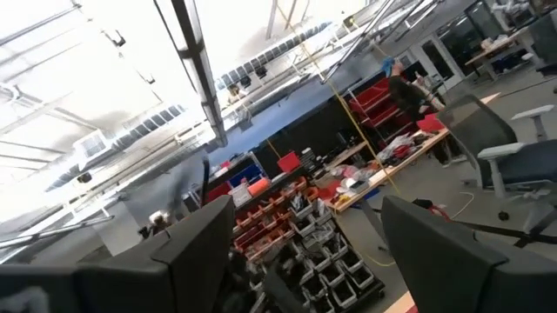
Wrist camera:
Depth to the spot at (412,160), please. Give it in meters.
2.28 meters
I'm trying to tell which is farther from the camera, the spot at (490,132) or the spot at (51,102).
the spot at (51,102)
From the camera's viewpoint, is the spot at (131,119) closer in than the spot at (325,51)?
yep
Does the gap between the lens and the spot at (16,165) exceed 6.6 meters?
nope
